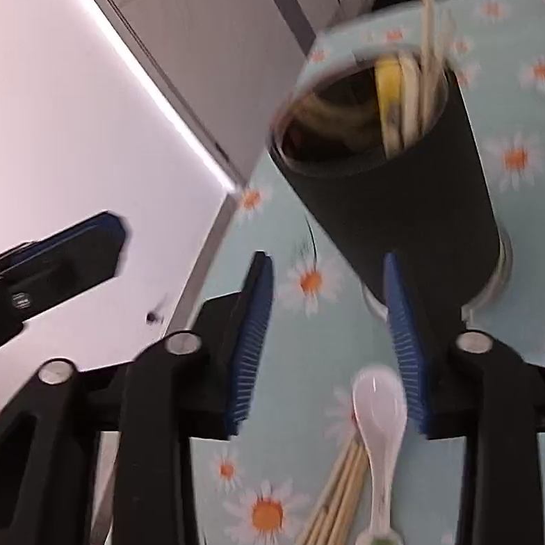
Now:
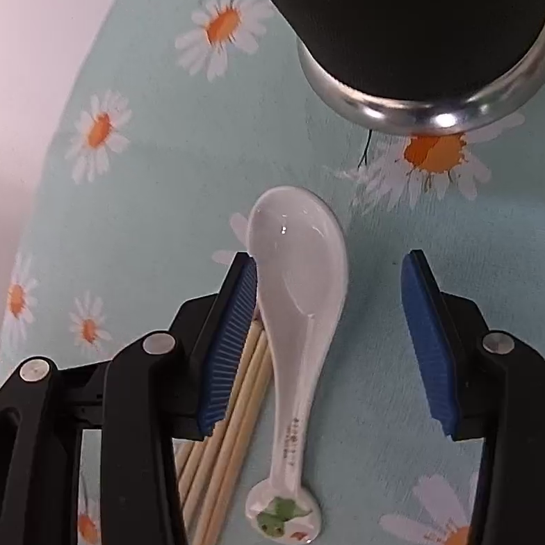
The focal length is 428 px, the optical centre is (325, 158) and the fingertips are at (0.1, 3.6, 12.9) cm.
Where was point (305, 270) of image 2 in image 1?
[382, 407]
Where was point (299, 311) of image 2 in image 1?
[381, 431]
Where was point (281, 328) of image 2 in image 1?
[373, 442]
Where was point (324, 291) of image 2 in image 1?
[395, 418]
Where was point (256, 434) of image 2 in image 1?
[359, 506]
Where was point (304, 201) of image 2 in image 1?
[384, 373]
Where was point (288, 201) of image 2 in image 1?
[375, 374]
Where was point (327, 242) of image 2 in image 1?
[393, 391]
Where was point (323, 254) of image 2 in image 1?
[392, 397]
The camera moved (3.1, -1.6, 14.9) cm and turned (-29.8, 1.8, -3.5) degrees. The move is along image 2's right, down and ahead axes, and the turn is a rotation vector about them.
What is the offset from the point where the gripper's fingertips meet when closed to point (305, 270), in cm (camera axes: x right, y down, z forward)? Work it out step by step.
Match in image 1: (382, 407)
Lens distortion: too large to triangulate
Depth ~ 14.0 cm
Right of the camera = (x - centre x) * depth / focal length = (305 - 325) * 14.0 / 428 = -0.7 cm
Down from the camera = (y - centre y) * depth / focal length = (270 - 158) * 14.0 / 428 = 3.7 cm
From the fingertips = (right, down, depth) - fingertips = (-0.7, 3.7, 14.0) - (0.1, 3.6, 12.9) = (-0.8, 0.1, 1.1) cm
Between the fingers? maybe
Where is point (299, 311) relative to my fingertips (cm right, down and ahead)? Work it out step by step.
Match in image 1: (381, 431)
Lens distortion: too large to triangulate
Depth ~ 14.2 cm
Right of the camera ~ -0.9 cm
Down from the camera ~ 5.3 cm
From the fingertips = (right, down, depth) - fingertips = (-0.9, 5.3, 14.2) - (0.1, 3.6, 12.9) = (-1.0, 1.7, 1.3) cm
Between the fingers? no
